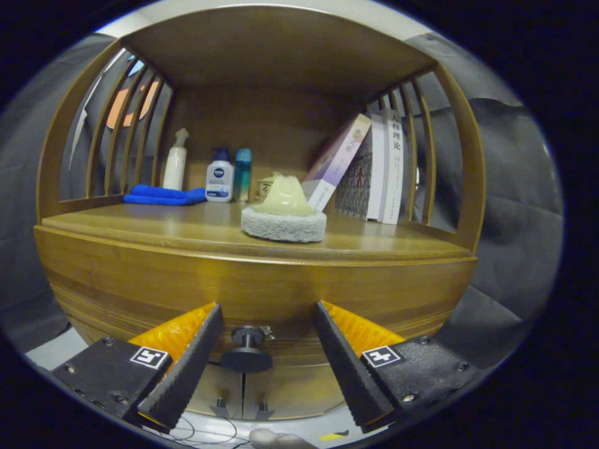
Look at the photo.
Which of the small dark round knob at pixel x=247, y=349 and the countertop at pixel x=163, y=227 is the camera farther from? countertop
Along the viewing direction, how far away is the pale handle at pixel x=286, y=198, in centimeters? 15.3
Looking at this photo, what's the depth of the folded blue cloth at pixel x=163, y=196, in centimeters? 29.0
